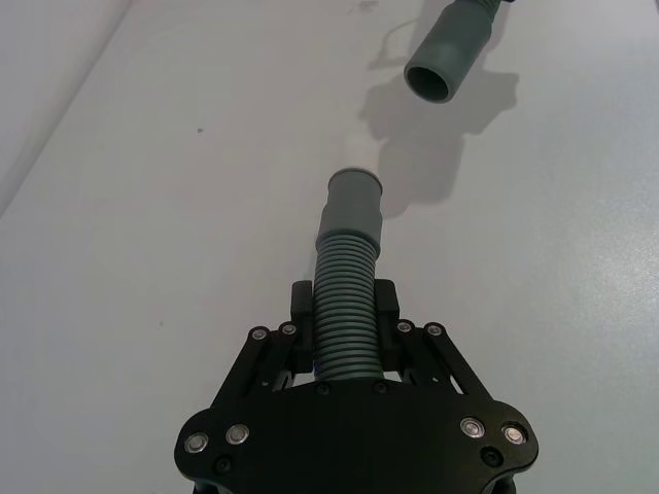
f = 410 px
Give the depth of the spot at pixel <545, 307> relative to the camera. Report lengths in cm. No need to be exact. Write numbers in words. Twenty centimetres
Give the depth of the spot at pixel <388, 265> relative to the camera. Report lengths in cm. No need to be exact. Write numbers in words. Twenty-three centimetres
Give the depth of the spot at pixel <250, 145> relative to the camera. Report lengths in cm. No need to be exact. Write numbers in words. Thirty centimetres
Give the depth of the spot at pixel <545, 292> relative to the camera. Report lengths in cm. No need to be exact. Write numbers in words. Twenty-one centimetres
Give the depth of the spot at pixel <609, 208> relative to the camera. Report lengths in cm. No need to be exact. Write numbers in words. Twenty-four centimetres
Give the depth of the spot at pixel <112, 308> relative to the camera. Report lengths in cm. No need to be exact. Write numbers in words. Twenty-three centimetres
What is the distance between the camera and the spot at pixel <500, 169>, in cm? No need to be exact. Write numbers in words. Twenty-six centimetres
